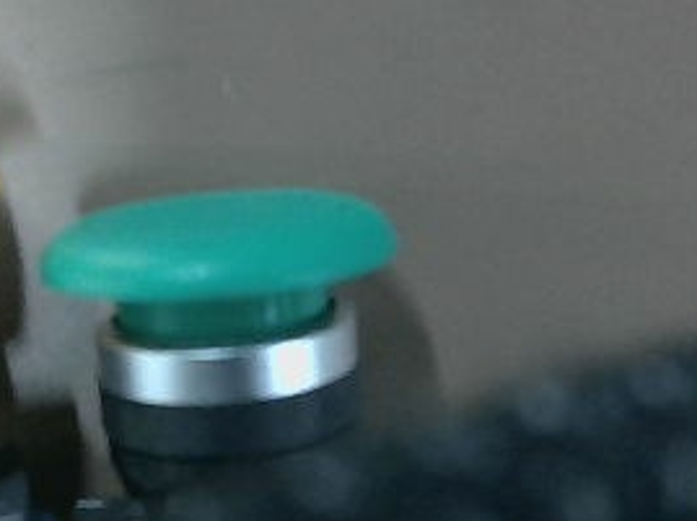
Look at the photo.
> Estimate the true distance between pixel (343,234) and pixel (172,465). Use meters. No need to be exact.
0.03 m
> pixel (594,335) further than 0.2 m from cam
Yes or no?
no
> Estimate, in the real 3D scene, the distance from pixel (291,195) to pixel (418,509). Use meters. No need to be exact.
0.04 m
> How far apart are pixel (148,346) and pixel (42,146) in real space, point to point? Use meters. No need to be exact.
0.04 m
